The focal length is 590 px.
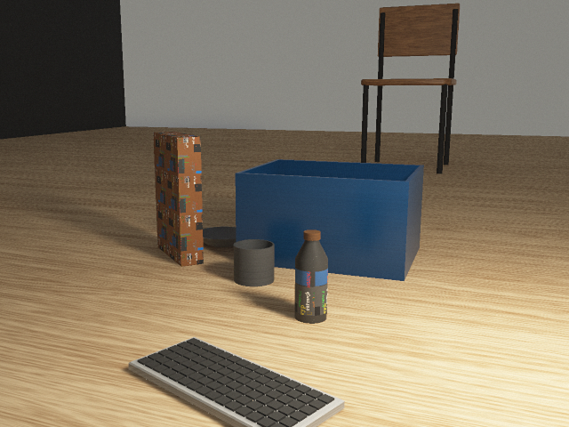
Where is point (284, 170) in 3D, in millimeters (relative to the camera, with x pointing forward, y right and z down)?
(1660, 1, -121)

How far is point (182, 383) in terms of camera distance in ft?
2.660

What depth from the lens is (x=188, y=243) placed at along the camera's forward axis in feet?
4.589

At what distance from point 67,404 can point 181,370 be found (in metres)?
0.161

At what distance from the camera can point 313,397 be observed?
0.784 m

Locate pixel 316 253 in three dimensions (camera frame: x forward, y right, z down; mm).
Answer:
(1053, 56, 70)

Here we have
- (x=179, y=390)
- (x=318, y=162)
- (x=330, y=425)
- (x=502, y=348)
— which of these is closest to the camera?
(x=330, y=425)

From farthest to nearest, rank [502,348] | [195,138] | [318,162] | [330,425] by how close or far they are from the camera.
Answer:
[318,162], [195,138], [502,348], [330,425]

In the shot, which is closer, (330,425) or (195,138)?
(330,425)

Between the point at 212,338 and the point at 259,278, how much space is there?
282mm

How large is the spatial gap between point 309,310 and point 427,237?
0.743m

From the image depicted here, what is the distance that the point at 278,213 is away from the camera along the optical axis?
4.516ft

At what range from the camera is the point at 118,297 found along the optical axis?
119.0 centimetres

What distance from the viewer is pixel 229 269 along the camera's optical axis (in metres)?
1.381

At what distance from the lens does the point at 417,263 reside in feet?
4.745

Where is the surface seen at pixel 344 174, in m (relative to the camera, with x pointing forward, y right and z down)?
(1.608, 0.161, -0.104)

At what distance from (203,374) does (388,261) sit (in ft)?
1.971

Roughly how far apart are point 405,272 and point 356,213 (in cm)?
17.2

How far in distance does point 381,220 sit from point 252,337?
44.4cm

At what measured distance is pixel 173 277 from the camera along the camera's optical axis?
1325mm

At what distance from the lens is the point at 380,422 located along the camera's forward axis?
0.756 metres

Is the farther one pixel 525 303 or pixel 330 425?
pixel 525 303
